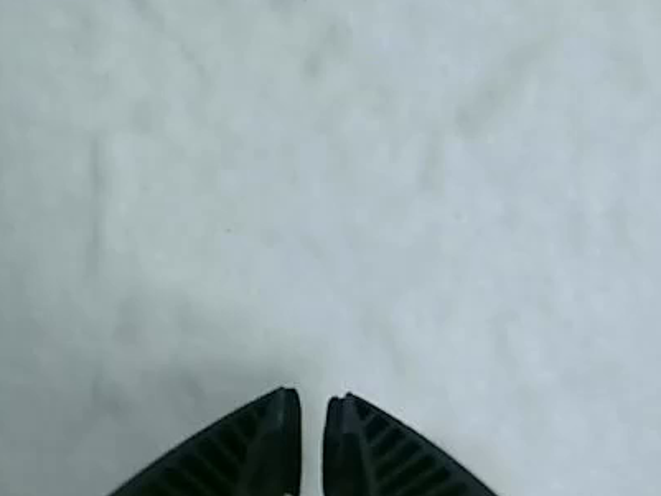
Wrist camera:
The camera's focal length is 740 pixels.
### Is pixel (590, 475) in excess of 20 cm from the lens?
no

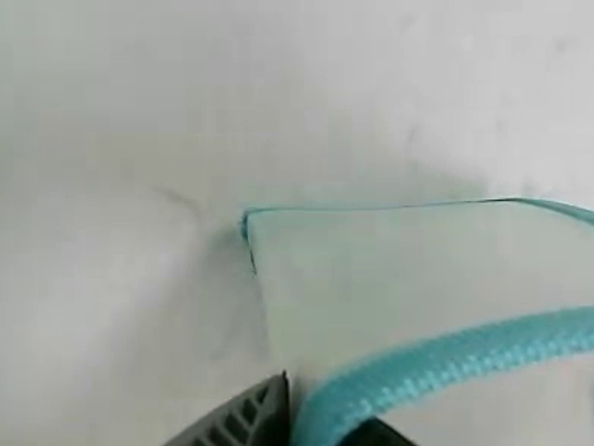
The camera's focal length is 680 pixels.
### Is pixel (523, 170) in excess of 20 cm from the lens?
yes

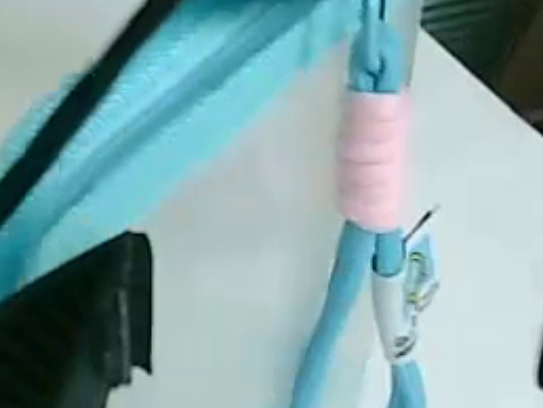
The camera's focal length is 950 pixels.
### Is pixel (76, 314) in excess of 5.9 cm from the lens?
yes

